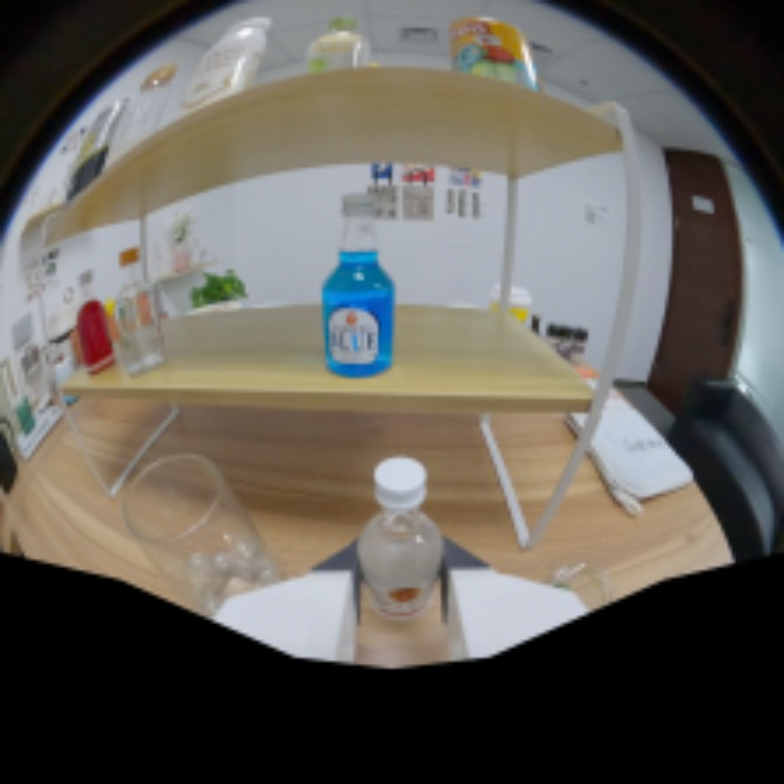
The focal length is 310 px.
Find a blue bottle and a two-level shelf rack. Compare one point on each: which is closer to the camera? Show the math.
Blue bottle: pixel (358, 299), depth ≈ 14.6 cm
Two-level shelf rack: pixel (484, 362), depth ≈ 19.3 cm
Depths: 14.6 < 19.3
Answer: blue bottle
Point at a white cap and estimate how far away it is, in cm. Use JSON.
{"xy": [411, 491], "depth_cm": 8.5}
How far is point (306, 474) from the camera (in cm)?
31.8
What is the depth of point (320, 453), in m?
0.35
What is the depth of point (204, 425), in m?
0.39
